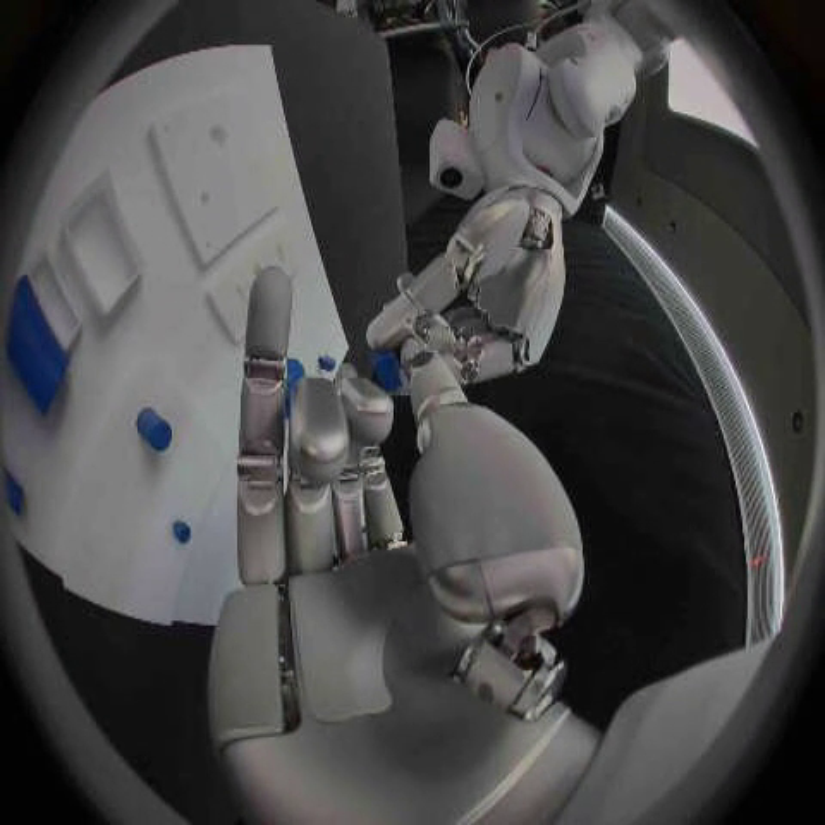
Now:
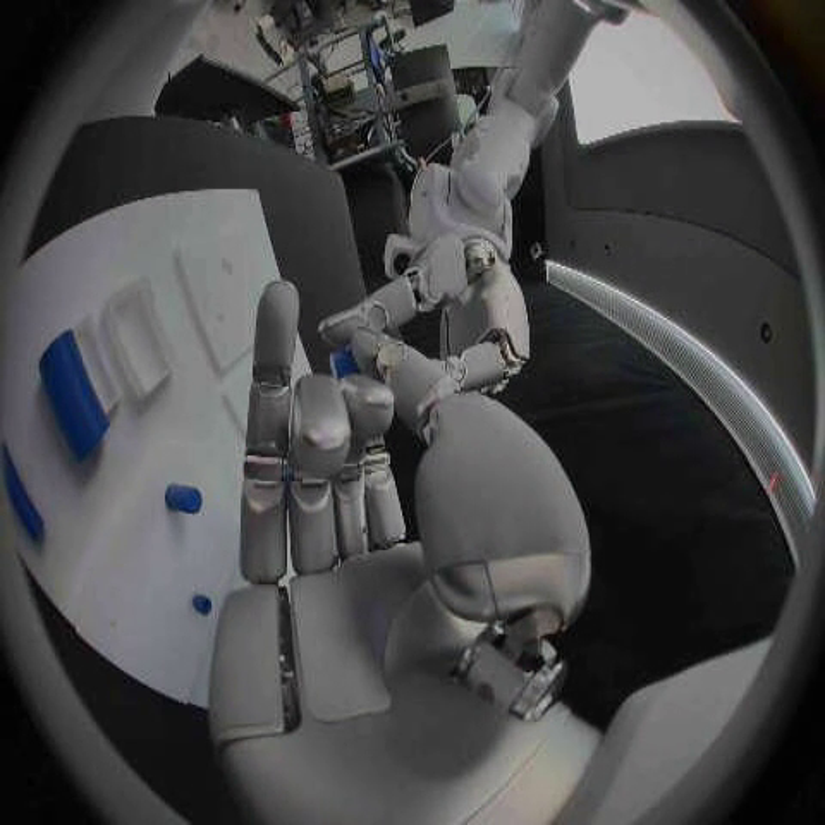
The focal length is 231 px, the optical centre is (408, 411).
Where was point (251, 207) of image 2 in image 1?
[260, 65]
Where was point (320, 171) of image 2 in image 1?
[361, 37]
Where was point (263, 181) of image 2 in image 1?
[280, 39]
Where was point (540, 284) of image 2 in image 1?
[594, 228]
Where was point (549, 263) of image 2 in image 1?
[608, 210]
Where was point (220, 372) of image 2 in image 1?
[204, 266]
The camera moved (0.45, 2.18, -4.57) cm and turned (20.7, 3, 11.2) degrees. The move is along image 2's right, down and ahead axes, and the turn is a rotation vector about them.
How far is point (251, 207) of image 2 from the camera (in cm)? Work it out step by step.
Match in image 1: (260, 65)
Lens distortion: too large to triangulate
Depth ≈ 22.0 cm
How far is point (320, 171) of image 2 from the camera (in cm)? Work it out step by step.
Match in image 1: (361, 37)
Lens distortion: too large to triangulate
Depth ≈ 40.7 cm
